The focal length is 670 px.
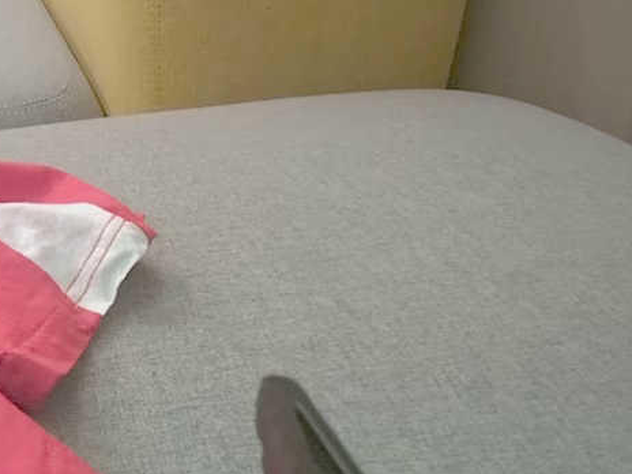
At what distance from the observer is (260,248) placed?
0.969 ft

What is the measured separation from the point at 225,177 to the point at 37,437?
216mm

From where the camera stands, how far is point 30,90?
2.027 feet

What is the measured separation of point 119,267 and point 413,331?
10.9 centimetres

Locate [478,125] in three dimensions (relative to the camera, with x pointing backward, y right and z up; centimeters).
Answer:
(-47.2, 9.4, 6.5)

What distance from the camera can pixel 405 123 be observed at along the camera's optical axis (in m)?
0.463

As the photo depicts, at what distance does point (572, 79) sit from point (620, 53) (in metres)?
0.042

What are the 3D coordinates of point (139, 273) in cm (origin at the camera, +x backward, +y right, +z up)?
(-26.7, -6.9, -1.3)

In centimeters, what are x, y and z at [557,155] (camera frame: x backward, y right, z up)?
(-43.4, 12.7, 4.1)

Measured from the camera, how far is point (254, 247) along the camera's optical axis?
11.68 inches

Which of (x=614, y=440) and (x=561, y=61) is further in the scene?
(x=561, y=61)

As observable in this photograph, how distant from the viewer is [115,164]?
1.186ft

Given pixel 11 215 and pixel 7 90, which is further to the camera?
pixel 7 90

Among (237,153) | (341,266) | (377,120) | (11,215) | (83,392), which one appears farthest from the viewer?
(377,120)

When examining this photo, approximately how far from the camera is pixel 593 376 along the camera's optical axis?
0.841 feet

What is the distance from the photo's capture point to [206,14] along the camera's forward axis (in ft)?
1.879

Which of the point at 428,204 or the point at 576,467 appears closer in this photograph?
the point at 576,467

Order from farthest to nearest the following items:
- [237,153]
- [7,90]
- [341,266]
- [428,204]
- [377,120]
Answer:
[7,90] > [377,120] > [237,153] > [428,204] > [341,266]

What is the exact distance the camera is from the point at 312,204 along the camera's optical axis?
1.109 feet

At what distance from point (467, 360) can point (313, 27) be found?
0.425 m

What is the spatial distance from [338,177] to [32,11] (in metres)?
0.675

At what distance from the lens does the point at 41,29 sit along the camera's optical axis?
79.2cm

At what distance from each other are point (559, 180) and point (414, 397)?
0.202 meters
